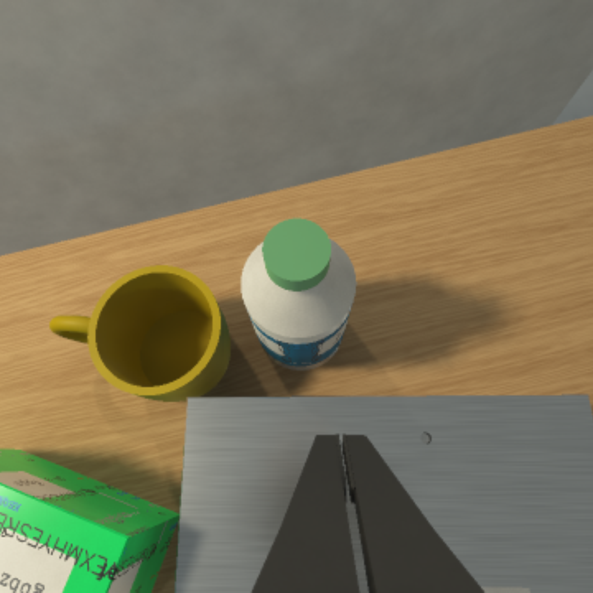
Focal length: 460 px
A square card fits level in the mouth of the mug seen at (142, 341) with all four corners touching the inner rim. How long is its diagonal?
About 6.7 centimetres.
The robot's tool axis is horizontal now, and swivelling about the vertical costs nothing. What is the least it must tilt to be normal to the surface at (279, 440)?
About 90°.
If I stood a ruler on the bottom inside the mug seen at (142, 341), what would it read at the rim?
About 6.2 centimetres.
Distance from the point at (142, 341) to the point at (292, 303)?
About 14.9 centimetres.
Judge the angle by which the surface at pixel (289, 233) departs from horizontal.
About 0°.
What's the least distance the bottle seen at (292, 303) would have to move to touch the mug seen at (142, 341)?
About 1.6 centimetres.
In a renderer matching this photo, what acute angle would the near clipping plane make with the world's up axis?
About 71°.
